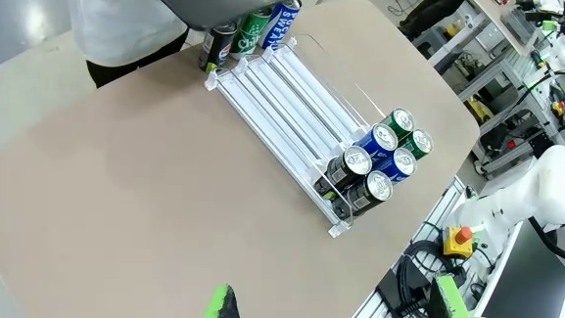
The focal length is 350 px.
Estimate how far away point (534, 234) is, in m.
1.103
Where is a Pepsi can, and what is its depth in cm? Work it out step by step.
Location: (380, 141)
Opposite edges: (369, 132), (390, 154)
Size in the image = sqrt((390 - 369)**2 + (154 - 132)**2) = 30 px
Physical size ~ 5.3 cm
Distance from the camera = focal length * physical size / size in the image = 350 * 5.3 / 30 = 61.8 cm
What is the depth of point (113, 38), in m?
0.603
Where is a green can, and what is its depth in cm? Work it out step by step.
Location: (400, 120)
Opposite edges: (391, 113), (410, 132)
Size in the image = sqrt((410 - 391)**2 + (132 - 113)**2) = 27 px
Physical size ~ 5.0 cm
Distance from the camera = focal length * physical size / size in the image = 350 * 5.0 / 27 = 64.8 cm
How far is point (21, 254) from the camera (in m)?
0.392
